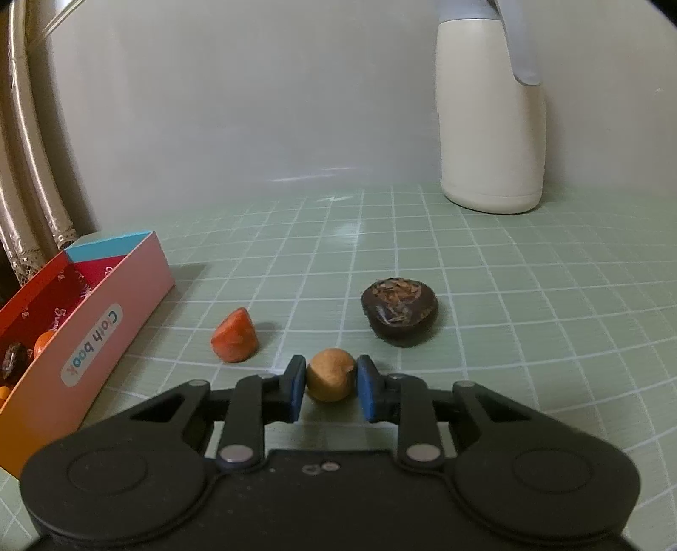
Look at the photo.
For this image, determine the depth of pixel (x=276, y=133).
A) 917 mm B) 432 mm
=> B)
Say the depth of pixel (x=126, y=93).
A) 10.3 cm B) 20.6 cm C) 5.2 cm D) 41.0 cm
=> D)
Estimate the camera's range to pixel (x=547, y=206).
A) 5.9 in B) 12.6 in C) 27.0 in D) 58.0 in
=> B)
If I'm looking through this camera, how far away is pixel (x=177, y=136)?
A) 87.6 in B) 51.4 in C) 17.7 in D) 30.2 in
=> C)
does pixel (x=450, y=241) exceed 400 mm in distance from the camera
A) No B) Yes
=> A)
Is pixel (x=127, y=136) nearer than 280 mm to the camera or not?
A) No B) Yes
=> A)
